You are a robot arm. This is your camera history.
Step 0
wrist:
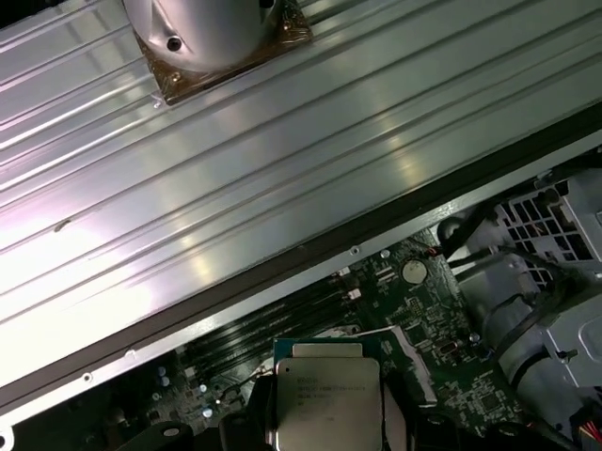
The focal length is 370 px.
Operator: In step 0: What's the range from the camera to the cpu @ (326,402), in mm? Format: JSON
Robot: {"estimate_mm": 150}
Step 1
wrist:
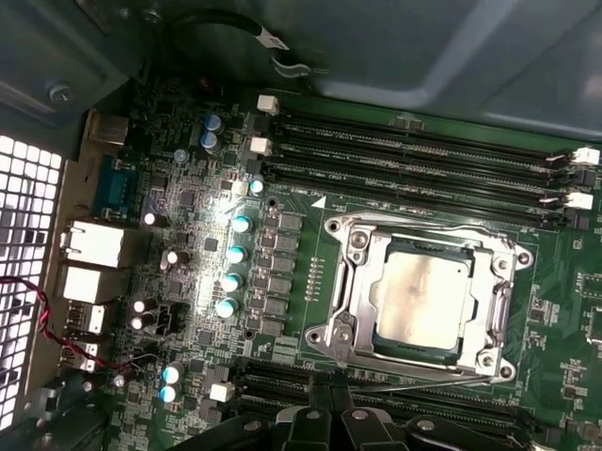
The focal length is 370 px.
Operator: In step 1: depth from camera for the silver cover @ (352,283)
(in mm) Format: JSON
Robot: {"estimate_mm": 179}
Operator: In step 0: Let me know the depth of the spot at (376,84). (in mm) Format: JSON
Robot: {"estimate_mm": 365}
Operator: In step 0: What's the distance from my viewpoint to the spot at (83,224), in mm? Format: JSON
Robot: {"estimate_mm": 365}
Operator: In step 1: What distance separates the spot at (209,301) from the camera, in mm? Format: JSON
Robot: {"estimate_mm": 186}
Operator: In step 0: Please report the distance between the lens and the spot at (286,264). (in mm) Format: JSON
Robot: {"estimate_mm": 173}
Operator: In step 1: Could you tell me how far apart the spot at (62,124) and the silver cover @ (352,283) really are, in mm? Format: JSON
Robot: {"estimate_mm": 139}
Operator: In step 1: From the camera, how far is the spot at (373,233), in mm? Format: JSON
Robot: {"estimate_mm": 178}
